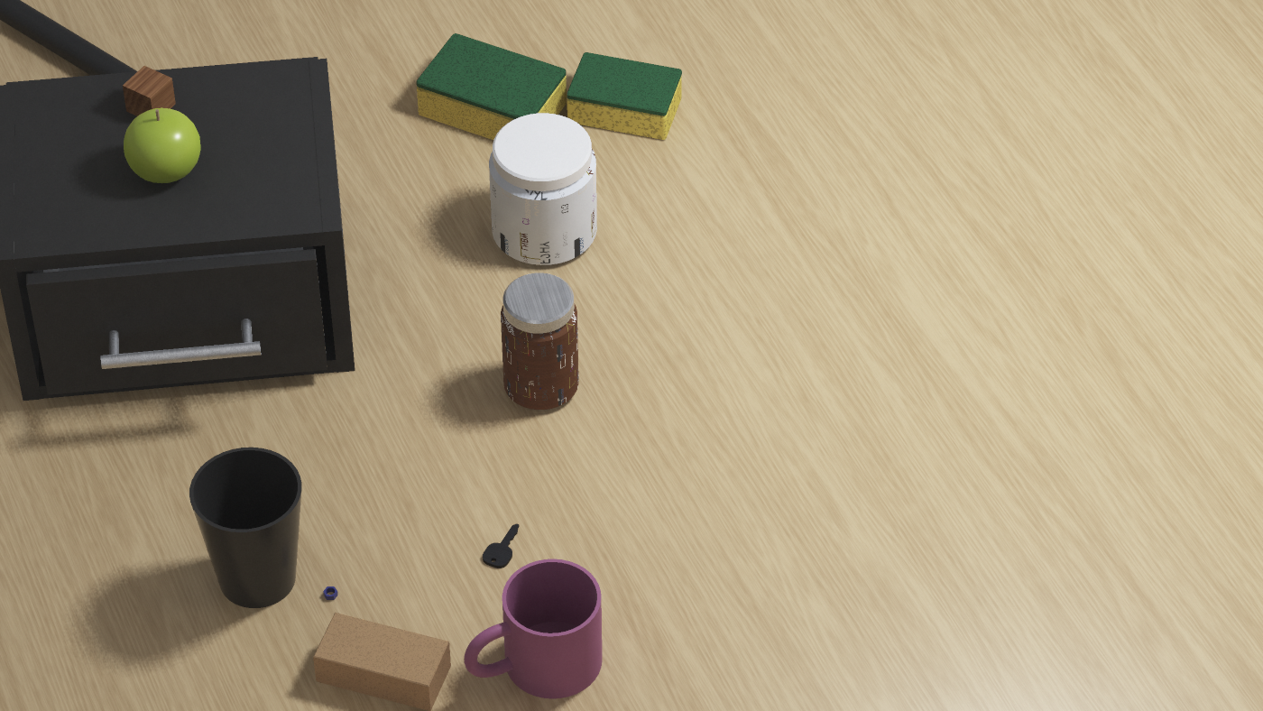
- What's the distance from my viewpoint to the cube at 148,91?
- 8.8 ft.
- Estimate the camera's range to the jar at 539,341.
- 8.6 ft.
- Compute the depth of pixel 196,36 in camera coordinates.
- 9.9 ft.
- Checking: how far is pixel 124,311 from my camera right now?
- 8.6 ft.
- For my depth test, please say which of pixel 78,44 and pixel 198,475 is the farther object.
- Pixel 78,44.
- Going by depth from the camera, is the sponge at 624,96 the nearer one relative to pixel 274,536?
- No.
